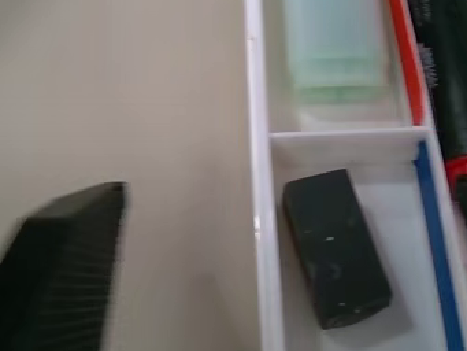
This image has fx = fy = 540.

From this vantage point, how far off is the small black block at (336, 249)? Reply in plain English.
That's 11.8 centimetres.
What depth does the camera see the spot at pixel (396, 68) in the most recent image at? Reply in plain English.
The camera is 14.2 centimetres from the spot at pixel (396, 68) in the most recent image.
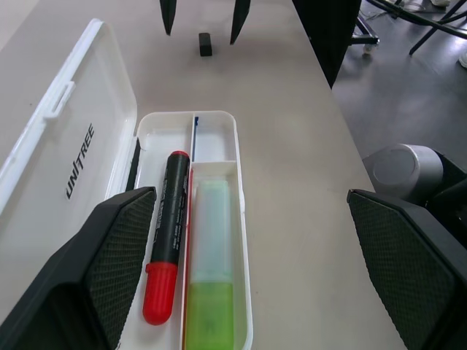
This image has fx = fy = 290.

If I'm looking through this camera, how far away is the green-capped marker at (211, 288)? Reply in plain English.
Somewhere near 16.6 centimetres.
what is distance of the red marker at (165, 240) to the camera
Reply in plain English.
18.0 centimetres.
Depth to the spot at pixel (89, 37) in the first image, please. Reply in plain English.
Around 15.9 centimetres.
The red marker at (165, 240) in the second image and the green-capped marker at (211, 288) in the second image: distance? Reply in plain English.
Around 4.1 centimetres.
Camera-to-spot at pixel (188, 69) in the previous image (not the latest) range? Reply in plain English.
15.3 centimetres, roughly.
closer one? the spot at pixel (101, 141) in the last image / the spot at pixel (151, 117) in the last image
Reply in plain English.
The spot at pixel (101, 141) in the last image sits closer.
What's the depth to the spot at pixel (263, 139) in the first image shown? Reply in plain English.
Roughly 13.1 centimetres.
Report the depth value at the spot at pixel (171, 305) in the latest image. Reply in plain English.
About 16.6 centimetres.
